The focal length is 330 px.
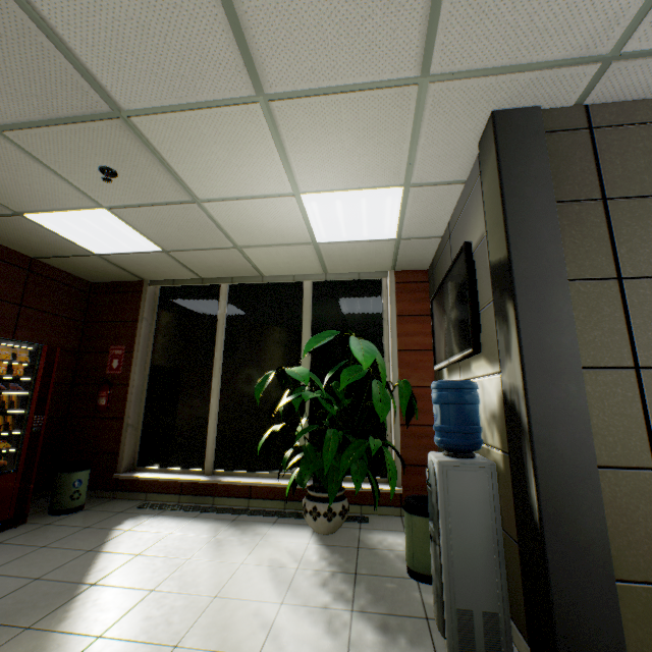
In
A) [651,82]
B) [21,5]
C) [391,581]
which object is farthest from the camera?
[391,581]

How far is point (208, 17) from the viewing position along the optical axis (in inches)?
64.6

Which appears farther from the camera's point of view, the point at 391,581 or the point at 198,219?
the point at 198,219

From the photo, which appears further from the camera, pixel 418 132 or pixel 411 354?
pixel 411 354

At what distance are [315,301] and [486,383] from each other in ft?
10.2

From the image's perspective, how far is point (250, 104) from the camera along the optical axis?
212 cm

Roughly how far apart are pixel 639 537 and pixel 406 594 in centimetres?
161

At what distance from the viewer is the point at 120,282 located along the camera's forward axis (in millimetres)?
5445

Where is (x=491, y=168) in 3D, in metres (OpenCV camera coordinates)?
(1.10, -1.04, 2.16)

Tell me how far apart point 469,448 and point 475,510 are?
0.35 m

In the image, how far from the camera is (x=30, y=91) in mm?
2051

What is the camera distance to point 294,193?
10.0 feet

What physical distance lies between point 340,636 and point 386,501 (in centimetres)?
230

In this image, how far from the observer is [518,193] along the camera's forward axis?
6.54 ft

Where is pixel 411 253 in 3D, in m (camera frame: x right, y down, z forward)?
(1.10, -0.95, 4.23)

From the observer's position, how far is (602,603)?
150 centimetres

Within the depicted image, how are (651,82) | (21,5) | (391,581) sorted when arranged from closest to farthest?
1. (21,5)
2. (651,82)
3. (391,581)

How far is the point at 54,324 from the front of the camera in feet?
15.9

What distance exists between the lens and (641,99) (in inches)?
80.7

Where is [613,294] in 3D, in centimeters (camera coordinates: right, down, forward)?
(161, -17, 182)

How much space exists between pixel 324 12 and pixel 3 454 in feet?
16.3

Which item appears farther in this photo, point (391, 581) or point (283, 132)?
point (391, 581)

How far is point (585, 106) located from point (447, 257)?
1629 mm
